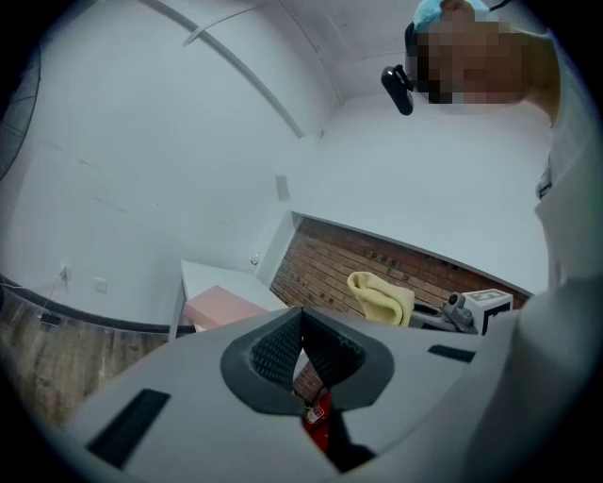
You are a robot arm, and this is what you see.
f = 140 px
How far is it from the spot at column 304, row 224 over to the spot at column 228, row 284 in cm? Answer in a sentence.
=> The direct distance between the spot at column 304, row 224 and the spot at column 228, row 284 works out to 81.9 centimetres.
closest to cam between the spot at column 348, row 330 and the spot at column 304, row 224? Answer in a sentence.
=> Of the spot at column 348, row 330 and the spot at column 304, row 224, the lower depth value goes to the spot at column 348, row 330.
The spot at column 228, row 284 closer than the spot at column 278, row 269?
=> Yes.
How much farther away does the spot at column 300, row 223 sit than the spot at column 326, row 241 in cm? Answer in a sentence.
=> The spot at column 300, row 223 is more remote from the camera than the spot at column 326, row 241 by 21.6 centimetres.
